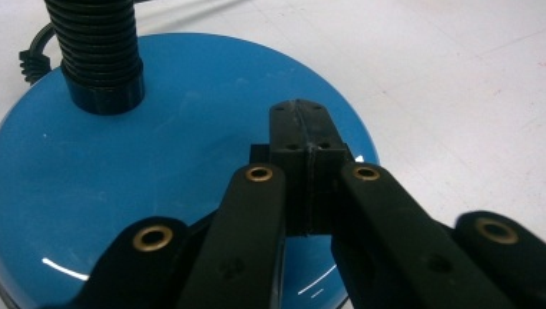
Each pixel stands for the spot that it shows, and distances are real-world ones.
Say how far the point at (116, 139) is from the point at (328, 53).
Just about 14.4 centimetres.
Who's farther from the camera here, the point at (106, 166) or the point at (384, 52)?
The point at (384, 52), by depth.
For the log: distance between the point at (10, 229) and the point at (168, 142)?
My estimate is 4.9 centimetres.
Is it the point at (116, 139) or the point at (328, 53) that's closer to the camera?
That would be the point at (116, 139).
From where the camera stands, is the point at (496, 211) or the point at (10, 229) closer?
I'd say the point at (10, 229).
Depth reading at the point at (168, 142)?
10.9 centimetres or so.
